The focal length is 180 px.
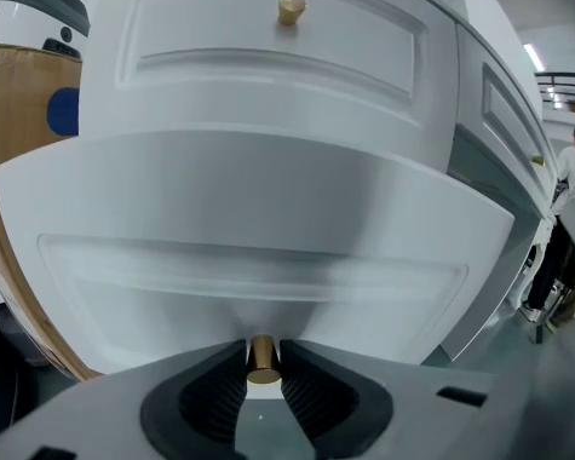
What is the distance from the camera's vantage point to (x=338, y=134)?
0.15m

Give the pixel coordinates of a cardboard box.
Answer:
(5, 110)

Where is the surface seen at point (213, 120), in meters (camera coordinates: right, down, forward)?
(-0.054, -0.087, 0.126)

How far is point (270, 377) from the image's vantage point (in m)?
0.09

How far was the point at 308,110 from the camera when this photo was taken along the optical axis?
0.14 metres

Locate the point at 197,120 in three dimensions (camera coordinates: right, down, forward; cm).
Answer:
(-6.6, -8.8, 12.3)

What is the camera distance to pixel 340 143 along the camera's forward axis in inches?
6.08

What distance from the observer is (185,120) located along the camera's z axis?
12.0cm

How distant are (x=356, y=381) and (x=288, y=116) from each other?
168 millimetres

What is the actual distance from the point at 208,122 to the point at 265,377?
183 millimetres

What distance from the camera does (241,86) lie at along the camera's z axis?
4.86 inches

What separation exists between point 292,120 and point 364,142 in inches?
2.54

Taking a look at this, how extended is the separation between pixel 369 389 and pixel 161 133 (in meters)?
0.20

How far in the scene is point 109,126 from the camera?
10.5 centimetres

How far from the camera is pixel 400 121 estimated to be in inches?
5.97
